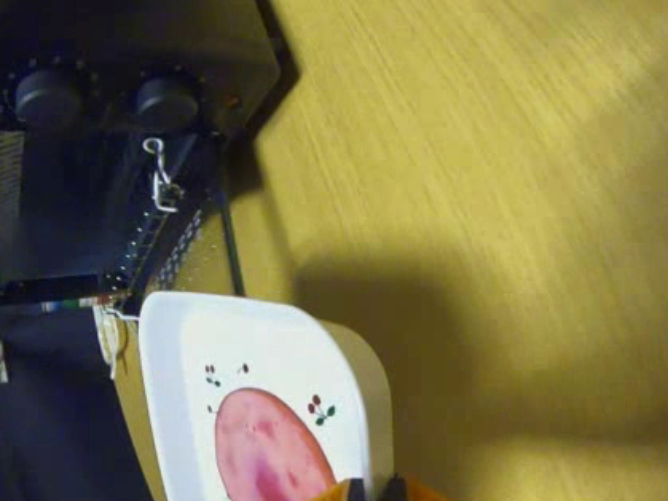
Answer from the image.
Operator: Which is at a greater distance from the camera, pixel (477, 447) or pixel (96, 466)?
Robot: Pixel (96, 466) sits farther back.
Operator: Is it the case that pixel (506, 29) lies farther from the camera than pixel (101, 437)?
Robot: no
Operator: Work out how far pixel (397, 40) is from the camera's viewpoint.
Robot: Approximately 231 millimeters.
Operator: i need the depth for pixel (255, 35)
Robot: 274 millimeters or so.
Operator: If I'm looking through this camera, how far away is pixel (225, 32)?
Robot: Maybe 264 millimeters.
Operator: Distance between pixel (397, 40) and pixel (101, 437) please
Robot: roughly 927 millimeters
